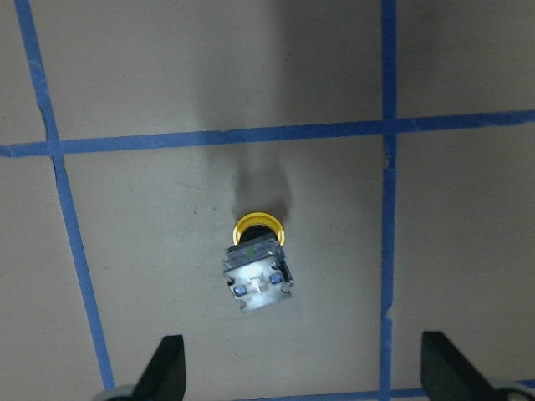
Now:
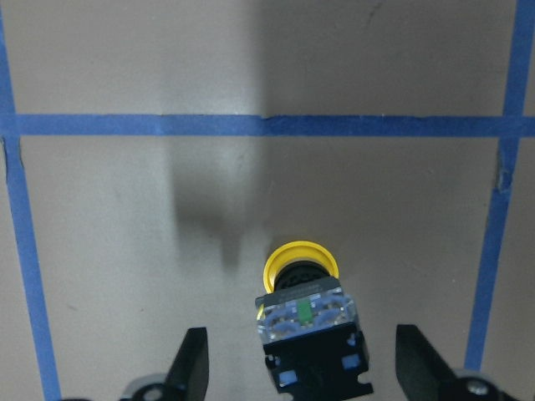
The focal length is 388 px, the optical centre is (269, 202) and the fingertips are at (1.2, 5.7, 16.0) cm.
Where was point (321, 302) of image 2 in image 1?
[260, 246]
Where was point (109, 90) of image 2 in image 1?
[119, 121]
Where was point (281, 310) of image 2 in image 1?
[237, 253]
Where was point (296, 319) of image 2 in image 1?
[245, 257]
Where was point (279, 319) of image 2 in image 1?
[236, 258]
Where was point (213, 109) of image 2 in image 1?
[188, 129]
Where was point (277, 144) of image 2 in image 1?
[232, 148]
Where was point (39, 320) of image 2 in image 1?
[84, 278]
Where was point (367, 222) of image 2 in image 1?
[299, 197]
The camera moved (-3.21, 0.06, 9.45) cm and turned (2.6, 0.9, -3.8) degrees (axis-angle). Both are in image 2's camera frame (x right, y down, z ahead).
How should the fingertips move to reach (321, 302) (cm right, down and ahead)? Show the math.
Same point in image 1: (260, 246)
Lens distortion: small
With the camera's turn undone = (260, 246) rotated by (-2.6, -0.9, 3.8) degrees = (250, 263)
Disparity in x = 250 - 321 = -71 px
Pixels from centre = 250 - 269 = -19 px
Depth = (focal length * move right - pixels from centre * move ahead) / disparity = (388 * (-3.21) - (-19) * 9.45) / (-71) = (-1245.48 - (-179.55)) / (-71) = -1065.93 / (-71) = 15.0 cm
Right of the camera = (x - centre x) * depth / focal length = (321 - 269) * 15.0 / 388 = 2.0 cm
Down from the camera = (y - centre y) * depth / focal length = (302 - 202) * 15.0 / 388 = 3.9 cm
Offset = (right, down, depth) - fingertips = (2.0, 3.9, 15.0) - (1.2, 5.7, 16.0) = (0.8, -1.8, -1.0) cm
Is that point where the fingertips would close? no
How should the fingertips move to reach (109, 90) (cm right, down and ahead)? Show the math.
Same point in image 1: (119, 121)
Lens distortion: small
With the camera's turn undone = (119, 121) rotated by (-2.6, -0.9, 3.8) degrees = (118, 129)
Disparity in y = 129 - 90 = 39 px
Pixels from centre = 129 - 202 = -73 px
Depth = (focal length * move down - pixels from centre * move ahead) / disparity = (388 * 0.06 - (-73) * 9.45) / 39 = (23.28 - (-689.85)) / 39 = 713.13 / 39 = 18.3 cm
Right of the camera = (x - centre x) * depth / focal length = (109 - 269) * 18.3 / 388 = -7.5 cm
Down from the camera = (y - centre y) * depth / focal length = (90 - 202) * 18.3 / 388 = -5.3 cm
Offset = (right, down, depth) - fingertips = (-7.5, -5.3, 18.3) - (1.2, 5.7, 16.0) = (-8.7, -11.0, 2.3) cm
Is that point where the fingertips would close? no
